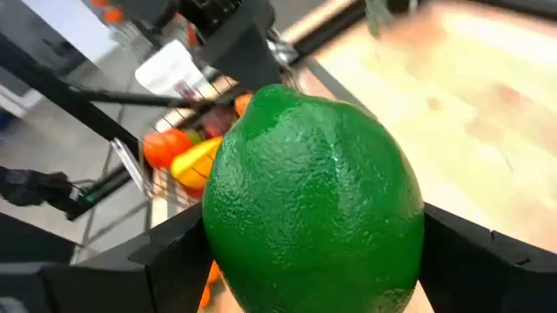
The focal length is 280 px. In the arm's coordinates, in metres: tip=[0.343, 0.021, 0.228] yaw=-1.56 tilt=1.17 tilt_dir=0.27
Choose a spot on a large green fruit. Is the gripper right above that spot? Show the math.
Large green fruit: pixel (314, 204)
Going straight down, the gripper lands at: (306, 205)
Offset right in the image ~ 0.017 m
Offset up in the image ~ -0.023 m
Image right, in the arm's axes = (cos(yaw), sin(yaw)) = (cos(-1.56), sin(-1.56)) = (0.011, -1.000)
Image up, in the arm's axes = (-sin(yaw), cos(yaw)) = (1.000, 0.011)
Move = offset right * image right + offset up * image up = 0.017 * (0.011, -1.000) + (-0.023) * (1.000, 0.011) = (-0.023, -0.017) m
Goal = tip + move = (0.343, 0.021) + (-0.023, -0.017) = (0.320, 0.004) m
Length of the move = sqrt((-0.023)**2 + (-0.017)**2) = 0.029 m
Lined up (within 0.02 m)? 0.029 >= 0.02, so no
